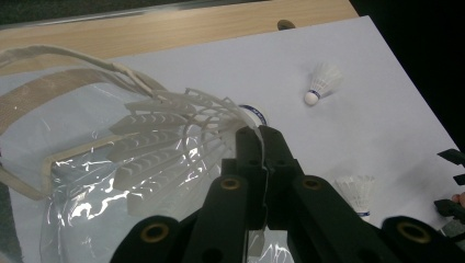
If you index the photo as a matrix with rows counted from the top, does the feathered shuttlecock seen at <354, 186> sit in a later row than the white shuttlecock seen at <327, 78>?
[A] yes [B] no
Answer: A
The white shuttlecock seen at <327, 78> lands on which side, left or right, if the image is flipped side-to-side?
[A] left [B] right
Answer: A
If the white shuttlecock seen at <327, 78> must end up exactly halfway across the photo, which way does it travel, right or left?
[A] left [B] right
Answer: A
